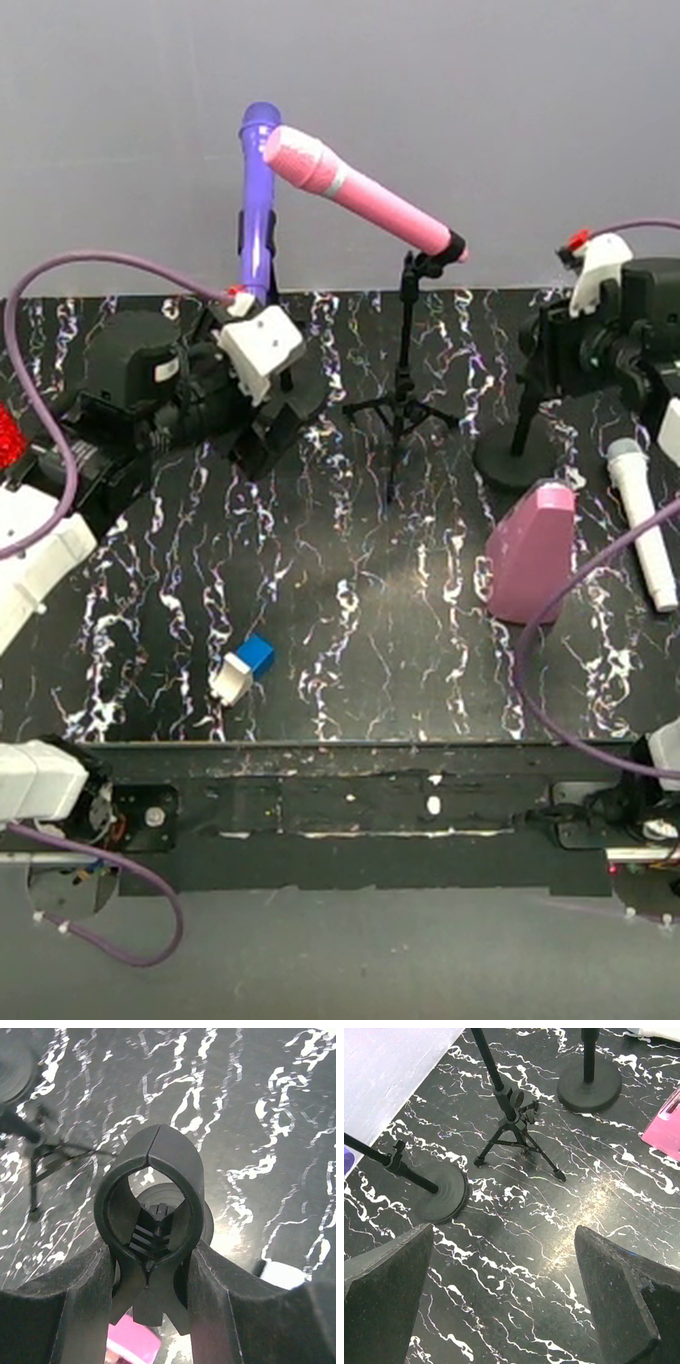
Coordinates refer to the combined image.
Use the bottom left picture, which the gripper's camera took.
Tell me the distance from the viewpoint to the microphone located at (282, 1274).
30.3 centimeters.
is the surface at (179, 1169) further away than 6 centimeters from cam
(yes/no)
Yes.
Please tell me the depth of the surface at (33, 1119) as seen from the camera.
37.6 centimeters.
Which is at a greater distance from the camera, the surface at (32, 1236) or the surface at (212, 1262)?
The surface at (32, 1236).
How far away from the viewer does the surface at (142, 1087) sit?
37.9 centimeters.
